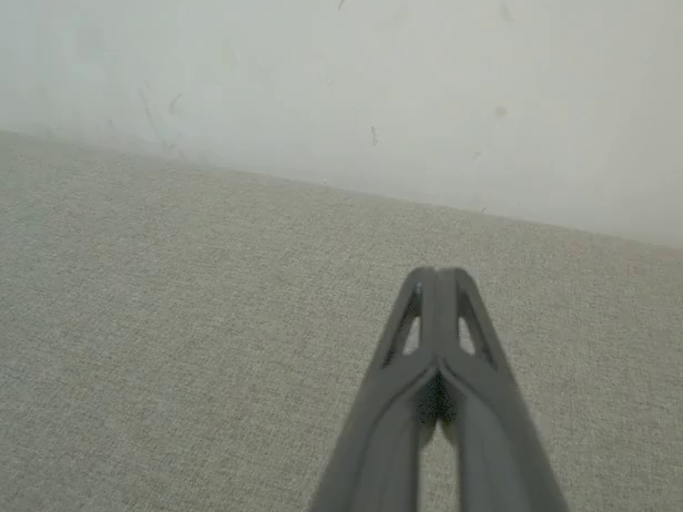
Taking depth into account, point [163, 452] and point [172, 349] are 6.0 cm apart.
From where the picture was taken, point [172, 349] is about 30.2 cm away.
Depth comparison of point [534, 39] and point [24, 115]: the farther is point [24, 115].
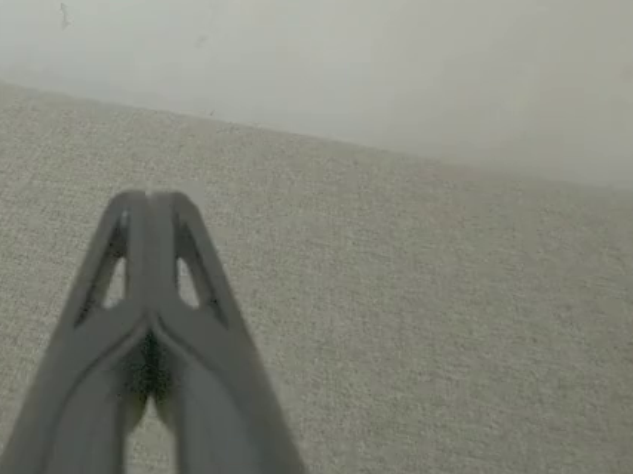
Taking depth into account, point [226, 217] and point [218, 54] are 21.9 cm apart.
From where the picture was taken, point [184, 163] is about 38.5 cm away.
Depth comparison of point [304, 307] and point [319, 2]: the farther is point [319, 2].
